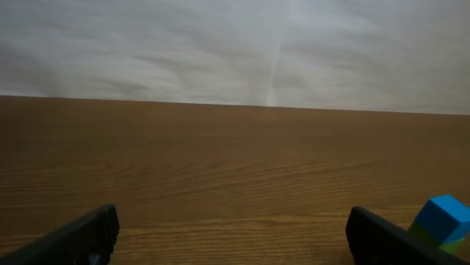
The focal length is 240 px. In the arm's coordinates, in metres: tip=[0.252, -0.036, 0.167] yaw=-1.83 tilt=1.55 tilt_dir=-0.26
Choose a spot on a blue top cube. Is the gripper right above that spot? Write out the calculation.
Blue top cube: at (443, 218)
Where the gripper would land: below the picture
Offset right in the picture ≈ 0.248 m
Offset up in the picture ≈ 0.137 m
Picture right, in the arm's axes = (cos(yaw), sin(yaw)) = (cos(-1.83), sin(-1.83)) = (-0.256, -0.967)
Picture up, in the arm's axes = (-sin(yaw), cos(yaw)) = (0.967, -0.256)
Move = offset right * picture right + offset up * picture up = 0.248 * (-0.256, -0.967) + 0.137 * (0.967, -0.256) = (0.069, -0.275) m
Target = tip + move = (0.252, -0.036) + (0.069, -0.275) = (0.321, -0.311) m
Length of the move = sqrt(0.069^2 + (-0.275)^2) = 0.284 m
Lined up (within 0.02 m)? 0.284 >= 0.02, so no
